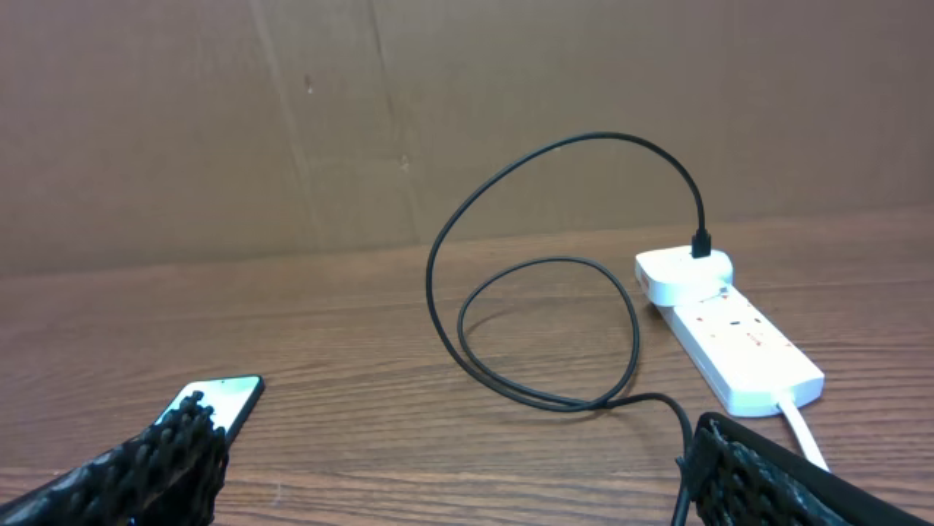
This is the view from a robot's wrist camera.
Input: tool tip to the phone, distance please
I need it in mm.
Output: 371
